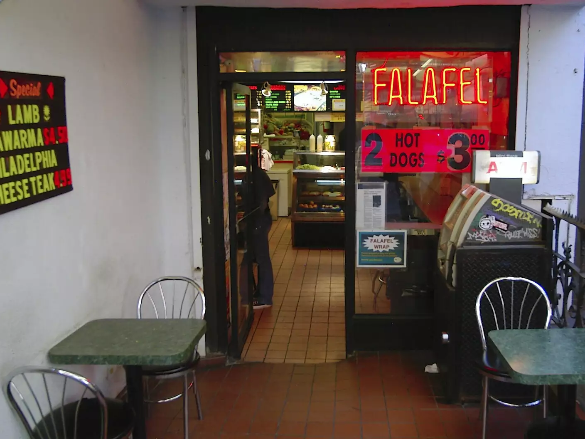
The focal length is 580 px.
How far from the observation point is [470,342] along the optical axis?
4040 millimetres

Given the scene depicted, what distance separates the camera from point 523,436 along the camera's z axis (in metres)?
3.70

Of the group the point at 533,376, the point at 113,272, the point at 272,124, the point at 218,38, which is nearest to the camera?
the point at 533,376

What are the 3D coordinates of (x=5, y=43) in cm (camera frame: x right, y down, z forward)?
(-132, -81, 268)

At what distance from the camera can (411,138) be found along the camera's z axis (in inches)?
192

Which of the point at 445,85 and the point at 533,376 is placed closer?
the point at 533,376

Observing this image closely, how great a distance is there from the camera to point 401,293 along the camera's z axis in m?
5.15

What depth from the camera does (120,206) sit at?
403cm

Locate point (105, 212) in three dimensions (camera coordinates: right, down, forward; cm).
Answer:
(-122, -5, 379)

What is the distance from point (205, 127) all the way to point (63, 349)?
228 centimetres

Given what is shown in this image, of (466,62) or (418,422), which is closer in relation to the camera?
(418,422)

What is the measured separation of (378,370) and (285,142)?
882cm

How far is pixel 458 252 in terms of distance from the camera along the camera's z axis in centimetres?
398

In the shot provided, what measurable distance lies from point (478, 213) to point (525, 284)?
60 cm

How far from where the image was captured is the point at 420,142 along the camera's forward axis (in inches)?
192

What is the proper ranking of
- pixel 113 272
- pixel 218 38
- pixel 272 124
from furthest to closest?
pixel 272 124
pixel 218 38
pixel 113 272

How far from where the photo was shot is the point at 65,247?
3.25 m

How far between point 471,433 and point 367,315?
149 cm

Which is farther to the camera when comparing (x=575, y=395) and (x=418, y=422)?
(x=418, y=422)

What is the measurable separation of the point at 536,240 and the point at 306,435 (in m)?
2.06

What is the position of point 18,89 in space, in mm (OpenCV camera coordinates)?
(-1305, -619, 2776)

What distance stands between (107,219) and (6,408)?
4.72 ft

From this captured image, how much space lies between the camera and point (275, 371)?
4922 millimetres
